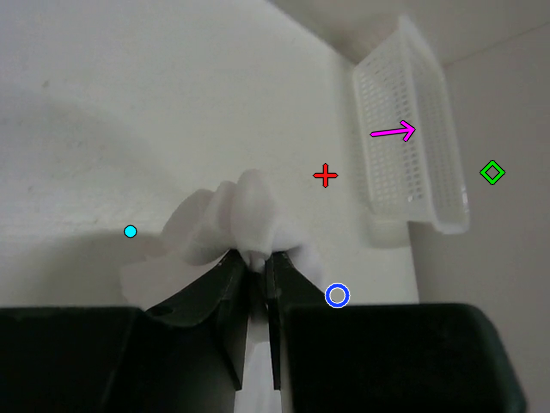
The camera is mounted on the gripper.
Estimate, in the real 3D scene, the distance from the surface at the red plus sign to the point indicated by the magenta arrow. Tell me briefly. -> Just about 15.7 centimetres.
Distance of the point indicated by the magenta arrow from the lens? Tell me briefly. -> 50.1 centimetres.
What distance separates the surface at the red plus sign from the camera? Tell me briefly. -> 47.4 centimetres, roughly.
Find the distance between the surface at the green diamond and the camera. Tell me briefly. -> Estimated at 64.3 centimetres.
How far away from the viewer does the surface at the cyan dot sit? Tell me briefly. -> I'd estimate 25.2 centimetres.
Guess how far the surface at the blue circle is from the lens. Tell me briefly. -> I'd say 44.9 centimetres.
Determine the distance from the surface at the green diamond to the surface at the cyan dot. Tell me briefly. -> I'd say 67.2 centimetres.
